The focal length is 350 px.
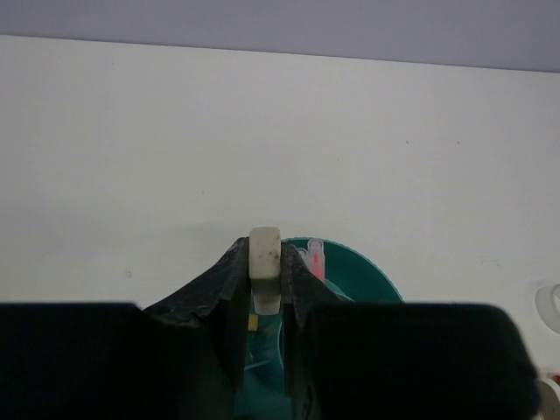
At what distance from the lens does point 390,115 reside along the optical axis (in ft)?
1.513

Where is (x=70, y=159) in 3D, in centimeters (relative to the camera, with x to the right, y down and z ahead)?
(-20.5, -5.2, 33.3)

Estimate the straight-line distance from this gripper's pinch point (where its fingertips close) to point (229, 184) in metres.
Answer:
0.223

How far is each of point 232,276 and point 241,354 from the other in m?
0.029

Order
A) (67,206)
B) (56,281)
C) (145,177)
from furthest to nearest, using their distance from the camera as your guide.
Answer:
(145,177), (67,206), (56,281)

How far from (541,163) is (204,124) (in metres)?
0.477

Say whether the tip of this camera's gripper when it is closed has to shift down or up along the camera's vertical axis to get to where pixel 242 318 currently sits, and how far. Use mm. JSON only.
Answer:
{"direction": "down", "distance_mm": 18}

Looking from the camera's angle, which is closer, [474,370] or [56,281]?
[474,370]

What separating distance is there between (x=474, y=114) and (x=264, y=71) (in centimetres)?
31.6

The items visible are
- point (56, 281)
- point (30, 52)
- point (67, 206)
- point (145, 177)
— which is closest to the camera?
point (56, 281)

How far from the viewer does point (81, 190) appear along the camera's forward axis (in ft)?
1.059

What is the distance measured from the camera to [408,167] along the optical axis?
0.429 metres

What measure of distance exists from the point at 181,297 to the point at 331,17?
0.436m

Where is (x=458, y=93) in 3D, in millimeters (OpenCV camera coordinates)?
(271, -182, 515)

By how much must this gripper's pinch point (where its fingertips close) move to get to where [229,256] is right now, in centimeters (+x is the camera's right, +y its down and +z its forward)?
(-1.2, -0.1, -2.6)

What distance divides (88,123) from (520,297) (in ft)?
1.666

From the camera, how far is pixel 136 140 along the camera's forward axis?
35.8 centimetres

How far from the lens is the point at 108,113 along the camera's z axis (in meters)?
0.364

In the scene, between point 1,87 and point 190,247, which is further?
point 1,87

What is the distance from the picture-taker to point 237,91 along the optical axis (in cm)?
41.7

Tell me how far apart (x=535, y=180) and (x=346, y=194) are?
0.294 m

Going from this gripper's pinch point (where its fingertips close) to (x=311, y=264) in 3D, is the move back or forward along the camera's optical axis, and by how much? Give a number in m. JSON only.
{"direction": "forward", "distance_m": 0.025}

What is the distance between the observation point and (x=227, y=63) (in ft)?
1.416

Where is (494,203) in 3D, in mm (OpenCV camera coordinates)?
(276, -12, 437)

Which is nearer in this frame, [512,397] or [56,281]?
[512,397]

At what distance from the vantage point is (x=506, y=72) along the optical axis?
57.0cm

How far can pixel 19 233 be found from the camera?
0.965 feet
